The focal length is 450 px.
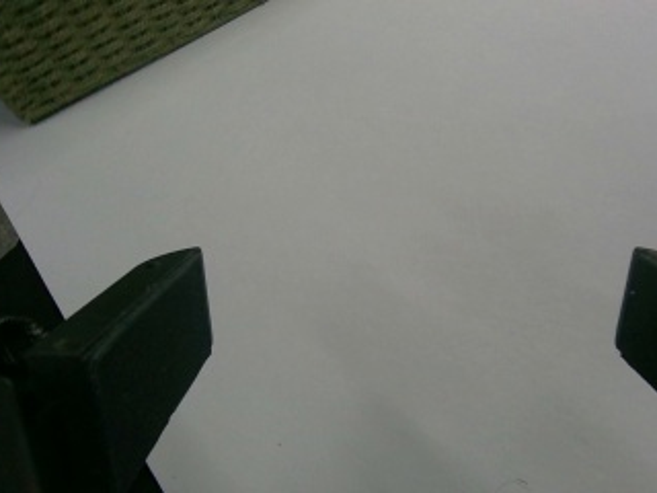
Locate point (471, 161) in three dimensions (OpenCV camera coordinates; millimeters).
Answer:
(89, -53, 269)

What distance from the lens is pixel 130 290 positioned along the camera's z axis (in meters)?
0.078

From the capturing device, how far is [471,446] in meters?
0.178

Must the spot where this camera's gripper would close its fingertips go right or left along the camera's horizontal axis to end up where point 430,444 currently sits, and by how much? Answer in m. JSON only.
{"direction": "right", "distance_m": 0.023}

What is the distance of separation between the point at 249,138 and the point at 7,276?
260mm

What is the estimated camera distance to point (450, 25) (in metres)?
0.361

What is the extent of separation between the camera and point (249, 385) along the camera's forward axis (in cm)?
21.6

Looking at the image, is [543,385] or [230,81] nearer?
[543,385]

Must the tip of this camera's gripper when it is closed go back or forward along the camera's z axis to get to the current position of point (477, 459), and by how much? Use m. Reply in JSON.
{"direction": "forward", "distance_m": 0.063}

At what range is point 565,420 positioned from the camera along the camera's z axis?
0.174 meters

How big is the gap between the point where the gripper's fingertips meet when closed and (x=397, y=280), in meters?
0.123

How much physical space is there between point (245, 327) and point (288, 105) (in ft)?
0.593

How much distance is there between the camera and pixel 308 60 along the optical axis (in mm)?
370

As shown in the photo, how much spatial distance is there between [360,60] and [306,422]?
0.911 ft

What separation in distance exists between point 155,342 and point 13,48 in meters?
0.391

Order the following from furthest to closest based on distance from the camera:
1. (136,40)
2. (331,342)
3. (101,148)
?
(136,40) > (101,148) > (331,342)

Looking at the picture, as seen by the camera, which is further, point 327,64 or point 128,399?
point 327,64

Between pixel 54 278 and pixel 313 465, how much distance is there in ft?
0.655

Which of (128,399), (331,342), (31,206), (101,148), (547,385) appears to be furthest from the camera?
(101,148)

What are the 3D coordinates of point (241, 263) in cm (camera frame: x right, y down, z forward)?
(-4.9, 1.0, 26.1)

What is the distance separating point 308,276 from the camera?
0.246 metres

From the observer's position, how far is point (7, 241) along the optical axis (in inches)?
51.94

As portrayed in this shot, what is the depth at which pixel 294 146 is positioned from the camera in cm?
31.1

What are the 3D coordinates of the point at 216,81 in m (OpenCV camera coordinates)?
(-0.091, -0.137, 0.379)

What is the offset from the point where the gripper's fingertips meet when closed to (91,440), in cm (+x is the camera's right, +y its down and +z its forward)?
(-5.1, 1.9, -4.9)

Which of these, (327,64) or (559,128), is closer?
(559,128)

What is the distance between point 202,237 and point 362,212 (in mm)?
99
